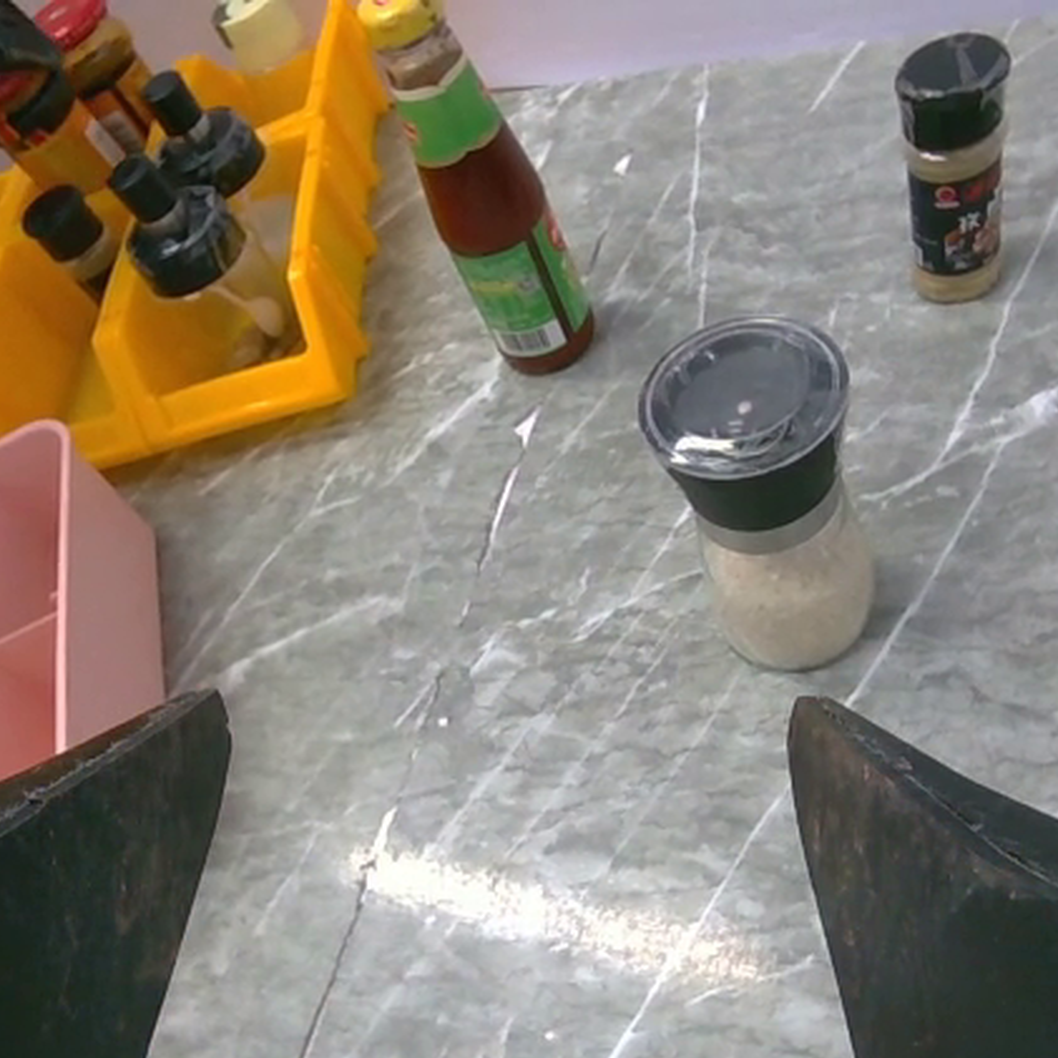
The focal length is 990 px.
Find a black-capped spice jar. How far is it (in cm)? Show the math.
Position in the image: (951, 81)
Edges: (908, 167), (1001, 167)
Size in pixels = 1001 − 908 = 93 px
Physical size ≈ 3.7 cm
Distance = focal length × physical size ÷ size in pixels = 990 × 3.7 ÷ 93 = 39.4 cm
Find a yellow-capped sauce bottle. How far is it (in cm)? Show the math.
Position in the image: (481, 182)
Edges: (427, 199), (527, 158)
Size in pixels = √((527 − 427)² + (199 − 158)²) = 108 px
Physical size ≈ 4.7 cm
Distance = focal length × physical size ÷ size in pixels = 990 × 4.7 ÷ 108 = 43.1 cm
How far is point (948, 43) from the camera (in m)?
0.380
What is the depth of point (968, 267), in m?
0.432
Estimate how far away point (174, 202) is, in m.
0.490
